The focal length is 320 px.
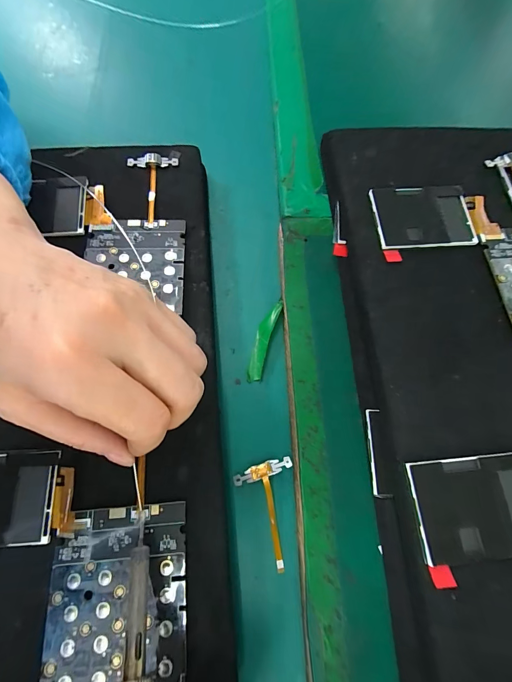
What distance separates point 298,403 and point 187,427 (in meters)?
0.065

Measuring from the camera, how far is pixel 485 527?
0.143 metres

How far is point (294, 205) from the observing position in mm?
233

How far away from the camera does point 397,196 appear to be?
20.3cm

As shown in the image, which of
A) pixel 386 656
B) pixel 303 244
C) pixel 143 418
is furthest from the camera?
pixel 303 244

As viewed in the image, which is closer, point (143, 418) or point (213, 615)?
point (143, 418)

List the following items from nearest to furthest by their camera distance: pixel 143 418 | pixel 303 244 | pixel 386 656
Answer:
pixel 143 418 → pixel 386 656 → pixel 303 244

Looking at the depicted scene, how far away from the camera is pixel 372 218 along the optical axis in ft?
0.660

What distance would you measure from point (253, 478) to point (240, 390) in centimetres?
5.4

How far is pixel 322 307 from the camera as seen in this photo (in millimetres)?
207

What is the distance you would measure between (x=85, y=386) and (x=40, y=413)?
0.144ft

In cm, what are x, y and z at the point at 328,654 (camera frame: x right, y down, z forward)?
(3.4, 14.7, 14.7)

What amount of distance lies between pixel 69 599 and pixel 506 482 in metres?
0.210

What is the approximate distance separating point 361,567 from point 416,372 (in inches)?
4.10

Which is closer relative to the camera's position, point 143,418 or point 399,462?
point 143,418

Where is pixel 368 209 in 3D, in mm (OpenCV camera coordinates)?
(72, -84, 202)

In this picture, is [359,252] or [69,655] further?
[359,252]

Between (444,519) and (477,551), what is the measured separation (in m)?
0.018

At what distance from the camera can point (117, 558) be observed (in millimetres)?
149

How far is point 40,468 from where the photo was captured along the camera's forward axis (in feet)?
0.527

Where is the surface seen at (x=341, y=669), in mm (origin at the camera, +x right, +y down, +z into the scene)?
(40, 153, 145)

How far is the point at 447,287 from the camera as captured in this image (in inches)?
7.37

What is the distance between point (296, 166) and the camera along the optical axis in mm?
243
